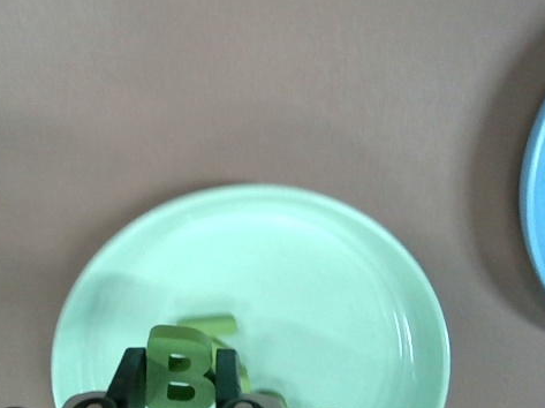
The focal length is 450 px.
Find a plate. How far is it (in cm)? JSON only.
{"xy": [335, 309], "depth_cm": 23.7}
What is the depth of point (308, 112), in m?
0.221
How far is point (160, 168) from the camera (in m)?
0.226
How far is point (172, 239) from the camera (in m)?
0.223
